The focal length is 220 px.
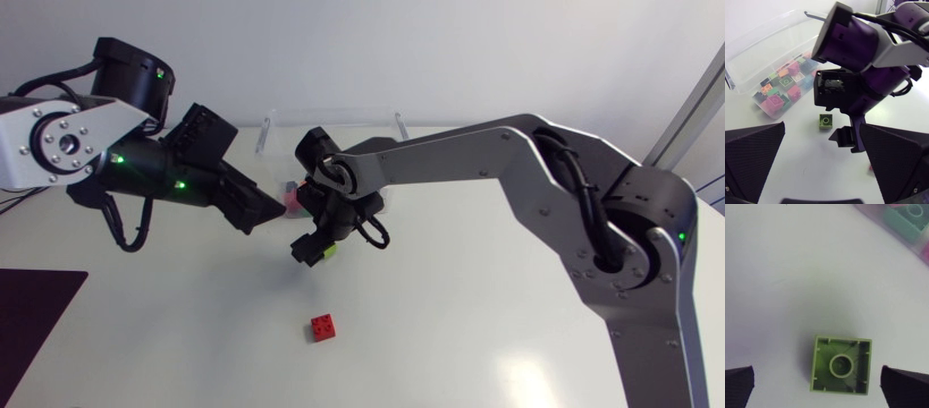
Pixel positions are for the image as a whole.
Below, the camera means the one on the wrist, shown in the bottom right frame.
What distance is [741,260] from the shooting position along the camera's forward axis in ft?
0.509

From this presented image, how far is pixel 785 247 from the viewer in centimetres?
15.9

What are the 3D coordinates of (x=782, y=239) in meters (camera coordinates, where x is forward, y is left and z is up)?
(0.160, 0.033, 0.051)

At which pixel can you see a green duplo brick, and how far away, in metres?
[841, 362], 0.120 metres

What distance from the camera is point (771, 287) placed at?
15.0cm

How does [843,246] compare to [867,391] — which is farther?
[843,246]

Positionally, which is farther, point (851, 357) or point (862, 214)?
point (862, 214)

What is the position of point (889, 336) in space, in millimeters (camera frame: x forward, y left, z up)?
(143, -42, -20)

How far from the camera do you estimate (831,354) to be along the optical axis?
122 mm

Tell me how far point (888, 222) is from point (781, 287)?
92 millimetres

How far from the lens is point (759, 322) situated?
0.143 m

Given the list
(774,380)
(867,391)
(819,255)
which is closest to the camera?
(867,391)

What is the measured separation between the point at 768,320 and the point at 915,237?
0.118 metres

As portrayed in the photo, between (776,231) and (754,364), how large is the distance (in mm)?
100

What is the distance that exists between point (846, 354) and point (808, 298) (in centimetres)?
4.8

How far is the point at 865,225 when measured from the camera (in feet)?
0.545

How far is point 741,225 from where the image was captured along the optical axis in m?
0.164

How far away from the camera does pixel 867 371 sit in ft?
0.380
